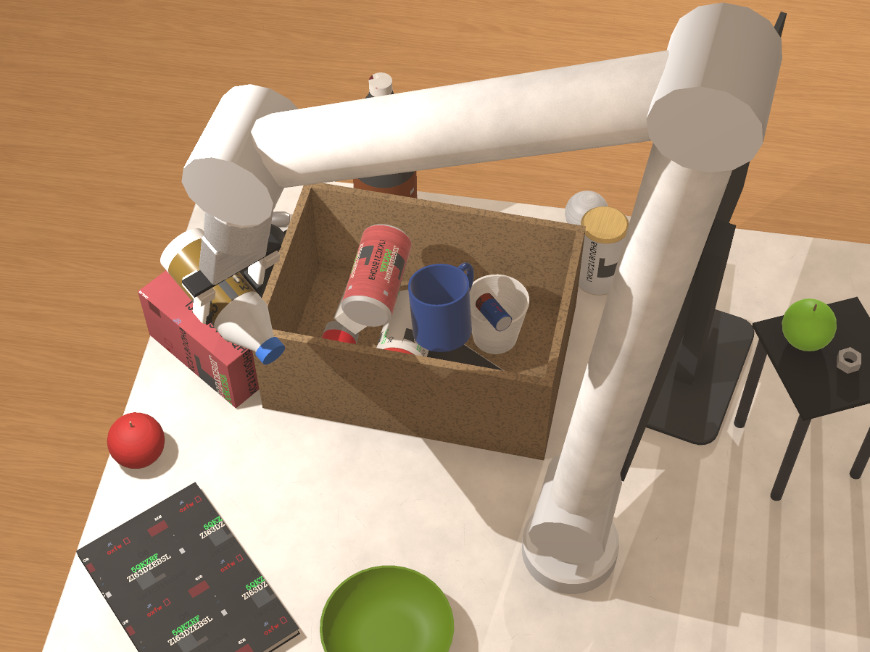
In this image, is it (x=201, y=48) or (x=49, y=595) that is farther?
(x=201, y=48)

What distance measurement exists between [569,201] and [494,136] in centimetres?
89.0

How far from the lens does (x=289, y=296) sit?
1920mm

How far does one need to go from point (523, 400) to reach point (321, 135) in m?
0.598

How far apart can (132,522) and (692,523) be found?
2.306 ft

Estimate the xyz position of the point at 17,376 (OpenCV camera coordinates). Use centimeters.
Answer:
(-82.6, 10.0, 285.8)

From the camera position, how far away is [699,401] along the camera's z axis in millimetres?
1921

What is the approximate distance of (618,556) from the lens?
1.797 meters

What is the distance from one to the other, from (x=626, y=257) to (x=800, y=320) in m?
0.463

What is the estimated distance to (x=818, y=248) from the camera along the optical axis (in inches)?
82.33

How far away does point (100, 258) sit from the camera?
9.963ft

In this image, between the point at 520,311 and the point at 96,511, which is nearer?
the point at 96,511

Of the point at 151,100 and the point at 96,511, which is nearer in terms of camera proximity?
the point at 96,511

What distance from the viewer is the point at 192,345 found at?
1893 mm

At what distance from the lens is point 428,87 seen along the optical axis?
3.337m

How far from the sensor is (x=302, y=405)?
1.898m

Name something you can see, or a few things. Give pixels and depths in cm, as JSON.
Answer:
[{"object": "battery", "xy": [494, 312], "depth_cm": 188.2}]

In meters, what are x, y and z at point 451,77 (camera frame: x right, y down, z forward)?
(0.038, -0.576, 3.356)
